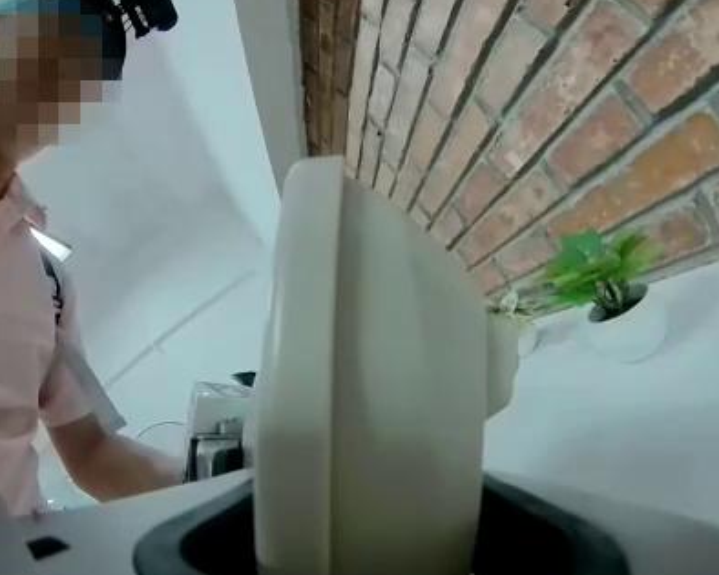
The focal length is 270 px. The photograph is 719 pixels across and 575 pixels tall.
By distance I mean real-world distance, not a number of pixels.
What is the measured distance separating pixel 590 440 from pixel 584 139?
0.266 meters

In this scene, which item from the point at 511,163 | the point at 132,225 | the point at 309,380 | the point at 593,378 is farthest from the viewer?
the point at 132,225

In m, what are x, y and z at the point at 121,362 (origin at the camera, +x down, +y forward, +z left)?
(0.636, 2.144, 2.327)

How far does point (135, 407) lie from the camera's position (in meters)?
2.042

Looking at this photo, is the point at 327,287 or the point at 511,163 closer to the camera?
the point at 327,287

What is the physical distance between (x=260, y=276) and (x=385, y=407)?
8.543 ft

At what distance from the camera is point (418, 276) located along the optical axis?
2.93 inches

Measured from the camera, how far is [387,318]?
0.068 m

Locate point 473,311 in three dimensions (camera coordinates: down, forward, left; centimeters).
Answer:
(0.7, 8.0, -3.5)

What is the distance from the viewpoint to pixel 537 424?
18.0 cm

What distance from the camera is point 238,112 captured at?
0.661m

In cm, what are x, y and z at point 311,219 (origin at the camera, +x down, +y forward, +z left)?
(-1.7, 6.7, 1.2)

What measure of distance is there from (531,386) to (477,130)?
0.310 metres

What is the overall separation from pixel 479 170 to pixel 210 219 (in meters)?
2.863

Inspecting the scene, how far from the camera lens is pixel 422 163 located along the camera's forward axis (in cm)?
44.6

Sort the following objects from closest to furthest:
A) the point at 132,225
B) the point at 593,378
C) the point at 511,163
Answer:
the point at 593,378
the point at 511,163
the point at 132,225

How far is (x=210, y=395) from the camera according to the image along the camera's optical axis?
0.193 meters

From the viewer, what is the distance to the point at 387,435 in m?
0.060

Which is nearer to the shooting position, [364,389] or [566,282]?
[364,389]

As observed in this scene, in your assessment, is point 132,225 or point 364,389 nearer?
point 364,389

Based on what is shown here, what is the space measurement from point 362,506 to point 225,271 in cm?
274.7

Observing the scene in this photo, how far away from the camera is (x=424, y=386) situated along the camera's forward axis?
6.7 cm

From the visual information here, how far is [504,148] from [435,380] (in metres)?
0.339
